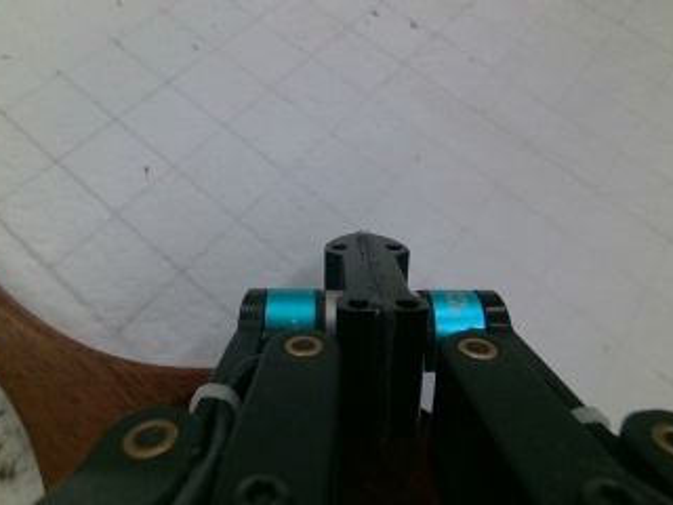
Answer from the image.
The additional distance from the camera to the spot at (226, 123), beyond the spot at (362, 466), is 5.2 centimetres.
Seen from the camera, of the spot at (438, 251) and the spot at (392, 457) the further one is the spot at (438, 251).
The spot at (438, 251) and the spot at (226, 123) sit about 7.1 centimetres from each other.
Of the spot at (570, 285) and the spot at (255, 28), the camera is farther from the spot at (255, 28).
